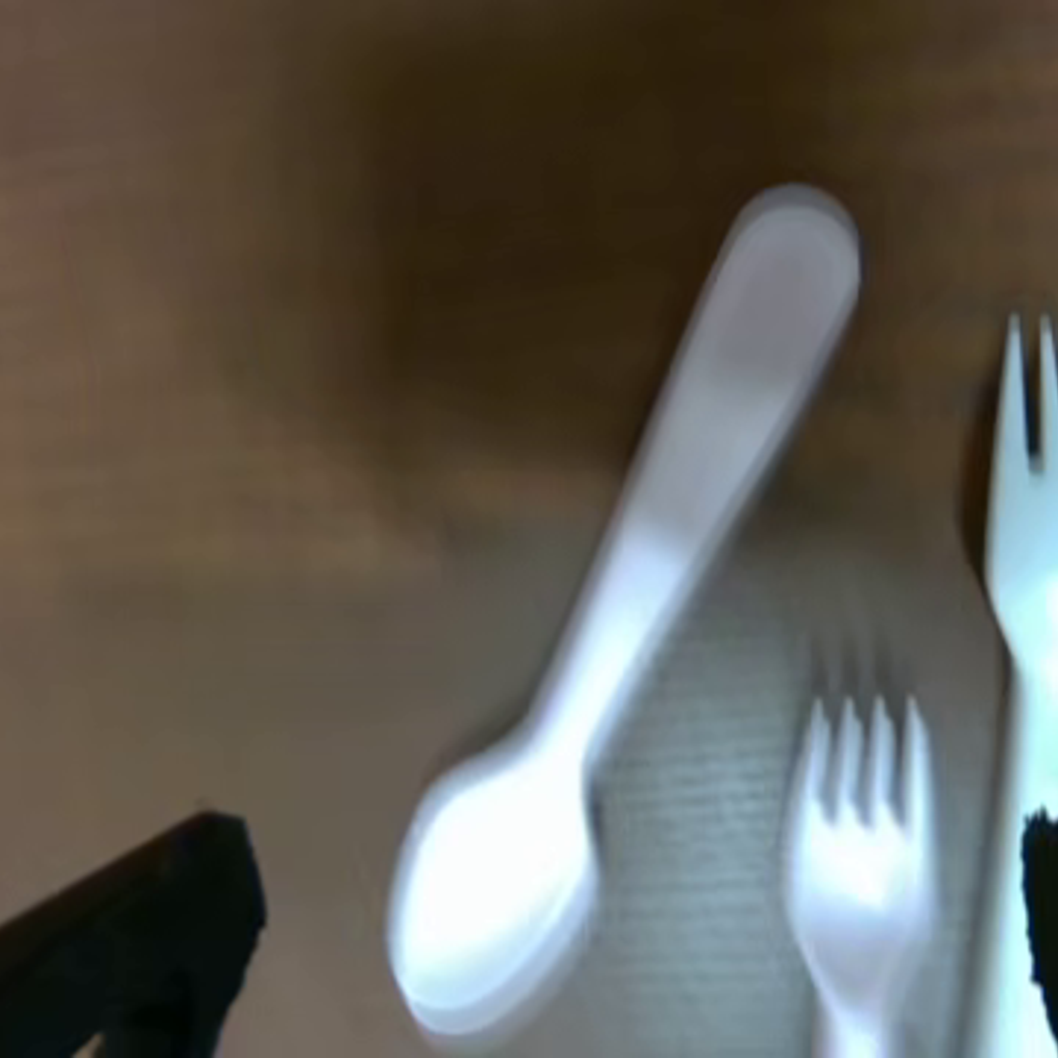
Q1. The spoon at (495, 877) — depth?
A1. Roughly 18.0 centimeters from the viewpoint.

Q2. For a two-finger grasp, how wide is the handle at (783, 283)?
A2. About 2.0 centimeters across.

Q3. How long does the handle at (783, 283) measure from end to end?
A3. That's around 10.9 centimeters.

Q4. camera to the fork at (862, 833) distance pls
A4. Roughly 17.2 centimeters from the viewpoint.

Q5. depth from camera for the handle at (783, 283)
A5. The camera is 16.2 centimeters from the handle at (783, 283).

